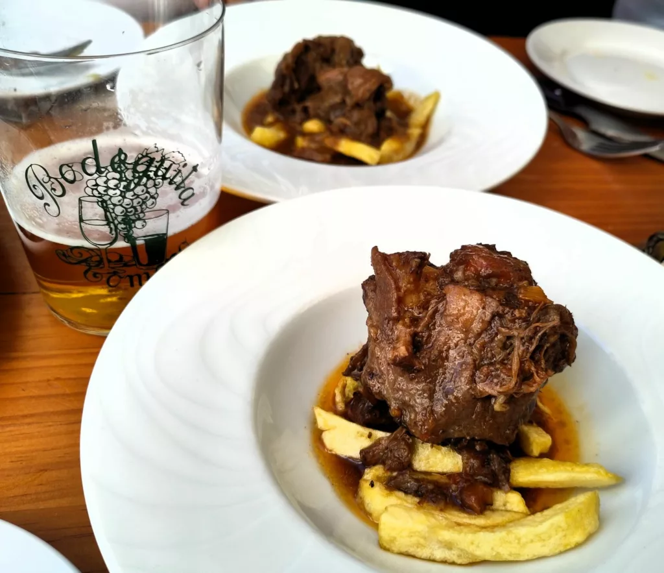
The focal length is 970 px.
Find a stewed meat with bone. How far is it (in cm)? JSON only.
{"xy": [462, 342], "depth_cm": 34.7}
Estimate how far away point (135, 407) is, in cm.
33.6
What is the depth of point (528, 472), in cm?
36.1
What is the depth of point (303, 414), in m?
0.392
